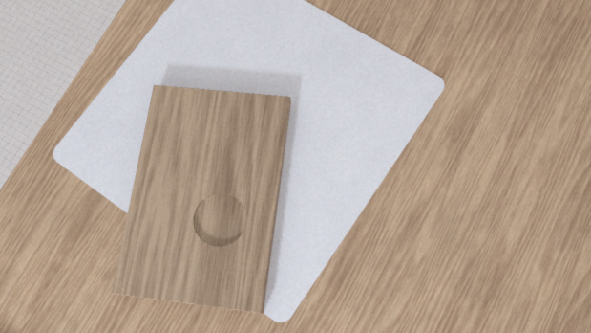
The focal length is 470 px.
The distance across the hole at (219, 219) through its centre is 0.047 m.
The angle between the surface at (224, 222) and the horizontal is 0°.
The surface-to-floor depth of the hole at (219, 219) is 0.004 m.
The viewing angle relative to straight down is 17°.
